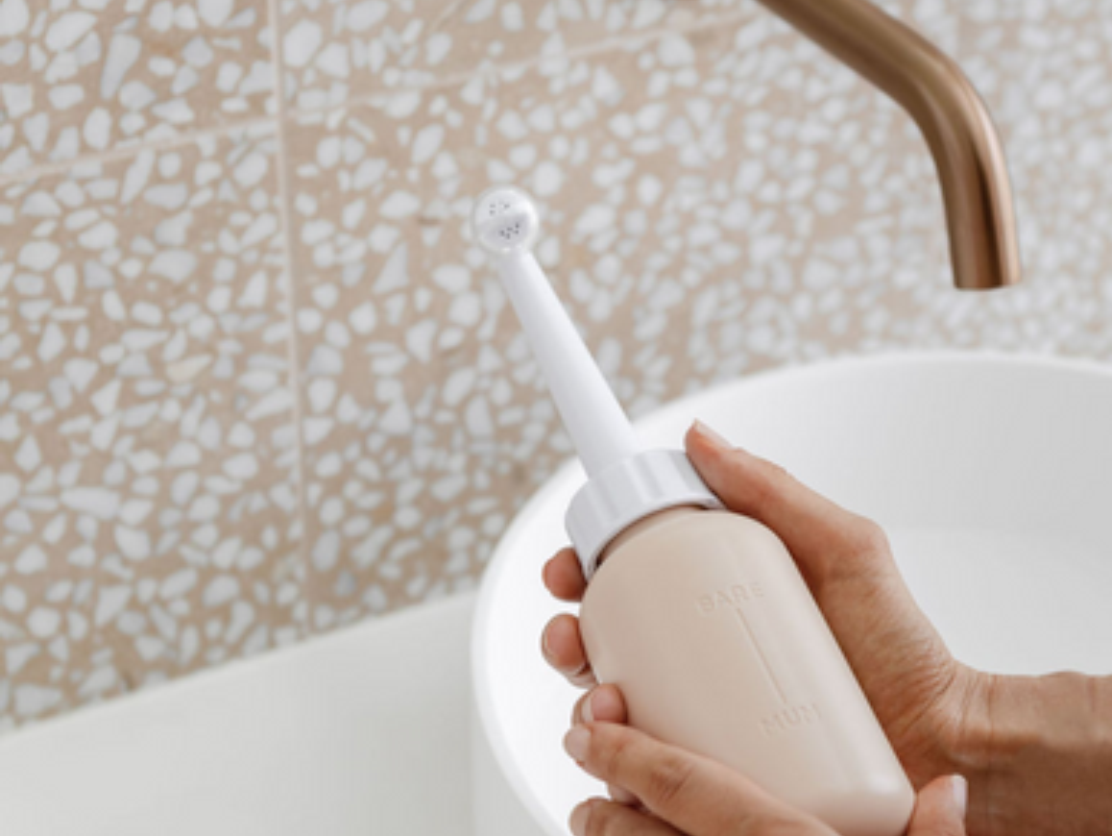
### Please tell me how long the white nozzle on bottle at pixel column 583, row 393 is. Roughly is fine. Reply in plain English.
That's around 11 centimetres.

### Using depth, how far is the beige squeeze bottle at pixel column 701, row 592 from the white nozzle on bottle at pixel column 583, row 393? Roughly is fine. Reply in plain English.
My estimate is 10 centimetres.

